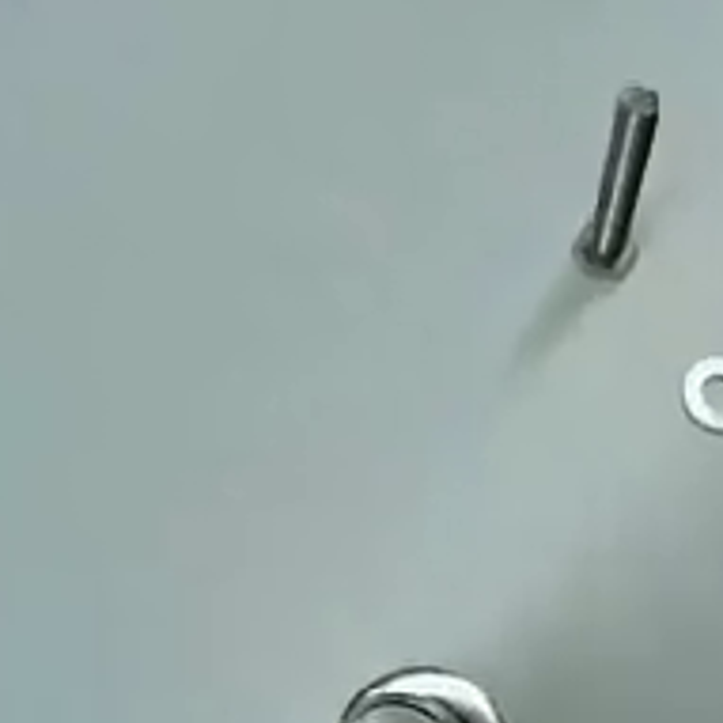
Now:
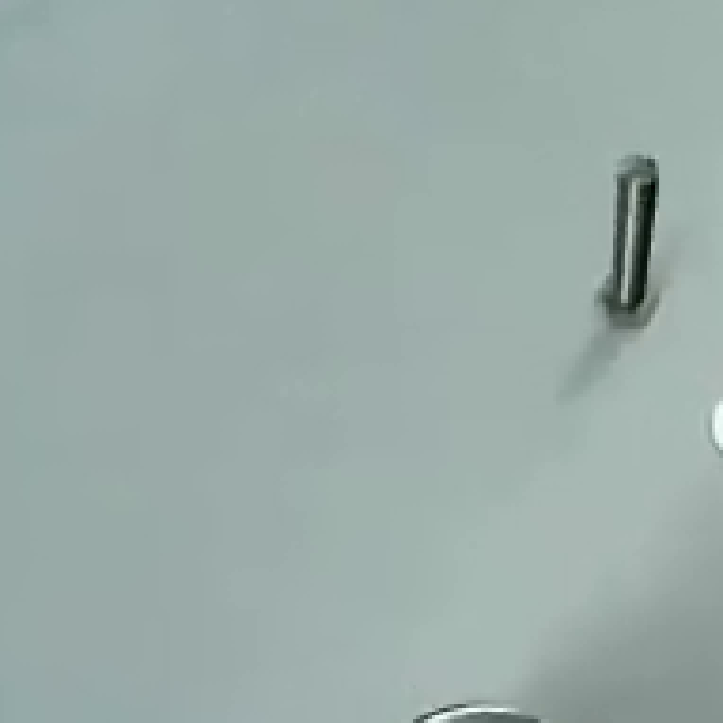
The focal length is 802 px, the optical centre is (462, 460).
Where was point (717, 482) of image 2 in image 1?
[686, 450]
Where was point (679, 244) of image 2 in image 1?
[665, 203]
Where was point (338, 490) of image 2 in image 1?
[287, 422]
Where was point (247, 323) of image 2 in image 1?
[209, 245]
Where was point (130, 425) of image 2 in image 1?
[75, 340]
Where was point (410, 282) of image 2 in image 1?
[383, 217]
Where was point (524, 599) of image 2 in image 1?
[474, 552]
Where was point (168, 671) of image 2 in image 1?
[88, 601]
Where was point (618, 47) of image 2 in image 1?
[619, 13]
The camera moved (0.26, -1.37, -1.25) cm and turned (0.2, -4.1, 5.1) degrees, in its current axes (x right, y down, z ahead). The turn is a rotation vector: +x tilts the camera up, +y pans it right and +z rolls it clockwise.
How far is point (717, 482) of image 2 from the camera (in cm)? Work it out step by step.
Match in image 1: (686, 450)
Lens distortion: too large to triangulate
Depth ≈ 20.3 cm
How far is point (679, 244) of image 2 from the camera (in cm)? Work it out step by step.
Match in image 1: (665, 203)
Lens distortion: too large to triangulate
Depth ≈ 22.8 cm
